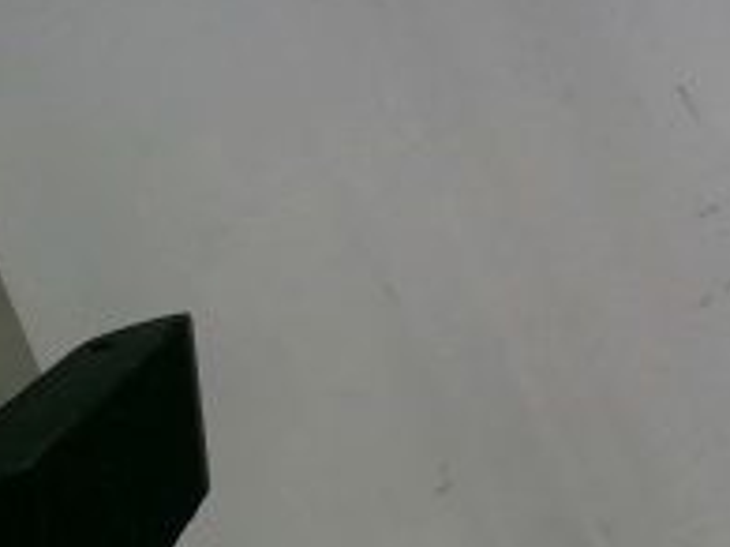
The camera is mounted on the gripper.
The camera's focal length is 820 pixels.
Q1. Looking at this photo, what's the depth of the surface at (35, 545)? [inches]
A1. 2.7 in

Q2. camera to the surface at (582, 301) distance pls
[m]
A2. 0.267 m

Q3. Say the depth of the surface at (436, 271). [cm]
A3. 27.5 cm

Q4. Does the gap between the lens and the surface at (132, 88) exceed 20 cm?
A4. yep

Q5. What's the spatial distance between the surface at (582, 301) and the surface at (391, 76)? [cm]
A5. 10.4 cm

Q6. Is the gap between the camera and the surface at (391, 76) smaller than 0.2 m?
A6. nope

